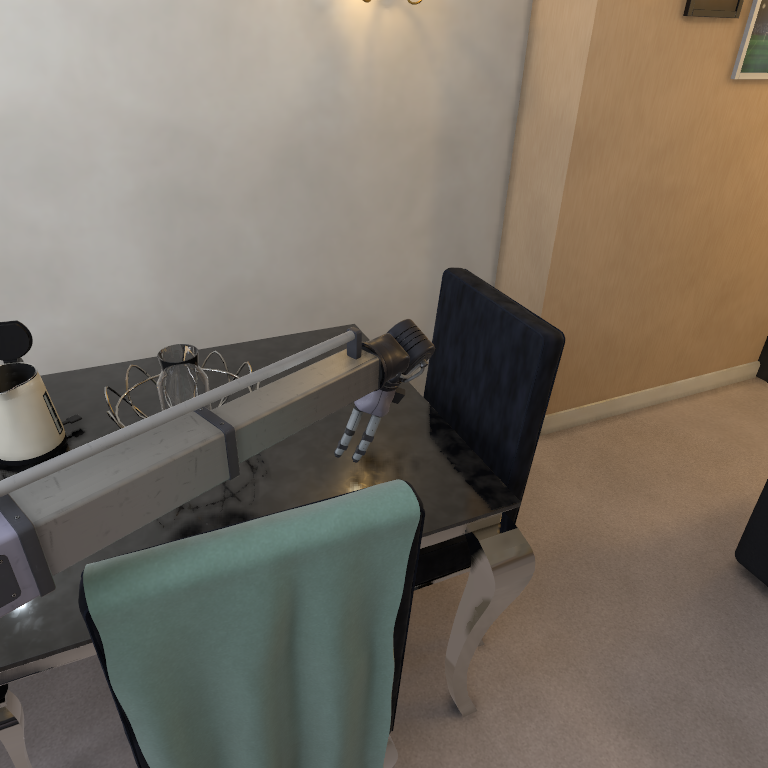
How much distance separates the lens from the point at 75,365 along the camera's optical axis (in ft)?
7.242

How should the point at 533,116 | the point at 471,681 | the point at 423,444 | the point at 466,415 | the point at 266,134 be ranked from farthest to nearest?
1. the point at 533,116
2. the point at 266,134
3. the point at 471,681
4. the point at 466,415
5. the point at 423,444

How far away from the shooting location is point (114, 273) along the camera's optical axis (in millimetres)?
2110

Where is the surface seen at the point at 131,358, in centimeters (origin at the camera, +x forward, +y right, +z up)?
(228.2, -94.0, 9.5)

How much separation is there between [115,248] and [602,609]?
2052 mm

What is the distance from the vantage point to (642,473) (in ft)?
8.890

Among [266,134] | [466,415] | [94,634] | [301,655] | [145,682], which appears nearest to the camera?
[94,634]

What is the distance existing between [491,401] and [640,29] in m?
1.493

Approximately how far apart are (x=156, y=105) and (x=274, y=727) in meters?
1.787

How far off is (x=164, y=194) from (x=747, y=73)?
7.350 ft

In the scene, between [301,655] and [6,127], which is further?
[6,127]

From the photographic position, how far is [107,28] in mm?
1774

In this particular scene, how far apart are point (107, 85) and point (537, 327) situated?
147.5 centimetres

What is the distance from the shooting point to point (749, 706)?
1.795m

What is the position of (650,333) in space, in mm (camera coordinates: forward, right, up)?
(2926, 1273, 241)

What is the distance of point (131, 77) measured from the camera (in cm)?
185.6

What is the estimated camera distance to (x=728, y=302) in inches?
120.62

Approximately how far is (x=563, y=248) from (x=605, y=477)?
1.010 meters

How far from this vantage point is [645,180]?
2.447m

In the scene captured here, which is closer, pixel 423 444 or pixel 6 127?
pixel 423 444

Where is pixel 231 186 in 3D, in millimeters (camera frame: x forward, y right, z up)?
(2132, -531, 687)

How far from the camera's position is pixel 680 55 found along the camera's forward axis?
2227mm

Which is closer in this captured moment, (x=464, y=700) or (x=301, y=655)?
(x=301, y=655)
